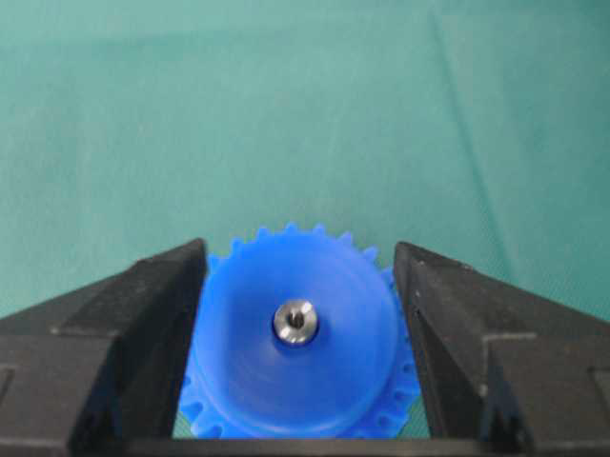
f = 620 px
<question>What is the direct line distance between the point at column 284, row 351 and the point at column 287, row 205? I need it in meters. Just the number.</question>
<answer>0.084</answer>
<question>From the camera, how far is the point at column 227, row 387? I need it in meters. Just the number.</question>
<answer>0.167</answer>
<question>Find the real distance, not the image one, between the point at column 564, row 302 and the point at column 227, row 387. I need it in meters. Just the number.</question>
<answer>0.130</answer>
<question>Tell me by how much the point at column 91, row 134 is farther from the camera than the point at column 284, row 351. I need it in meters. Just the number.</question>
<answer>0.087</answer>
